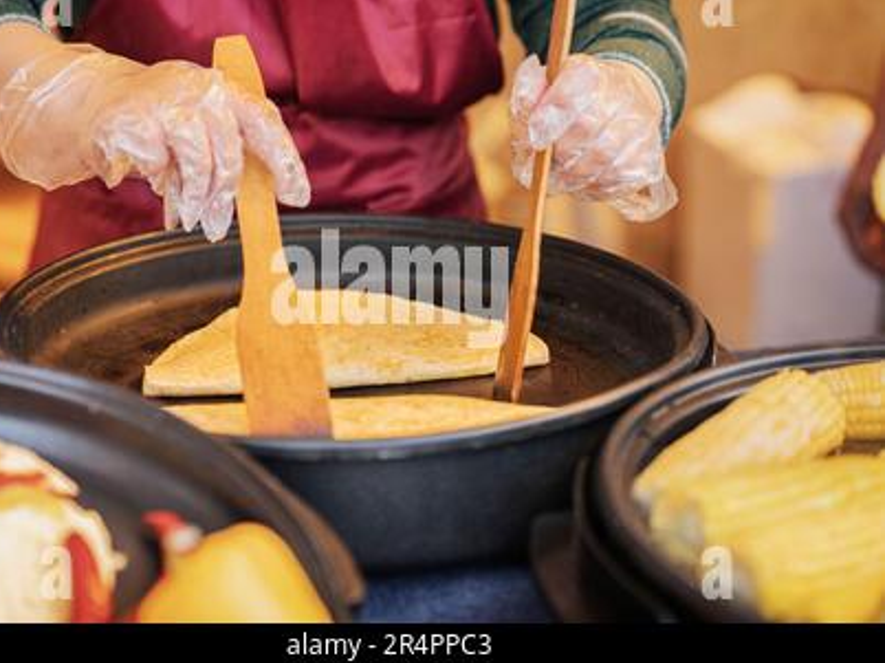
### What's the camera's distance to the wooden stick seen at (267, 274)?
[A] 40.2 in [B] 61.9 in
A

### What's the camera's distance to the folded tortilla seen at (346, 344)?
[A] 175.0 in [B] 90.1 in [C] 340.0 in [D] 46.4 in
D

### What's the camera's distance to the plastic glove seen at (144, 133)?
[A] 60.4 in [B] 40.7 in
B

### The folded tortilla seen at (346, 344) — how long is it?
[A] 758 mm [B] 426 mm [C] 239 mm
C

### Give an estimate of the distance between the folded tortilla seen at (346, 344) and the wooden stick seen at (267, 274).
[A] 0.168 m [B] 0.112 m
A

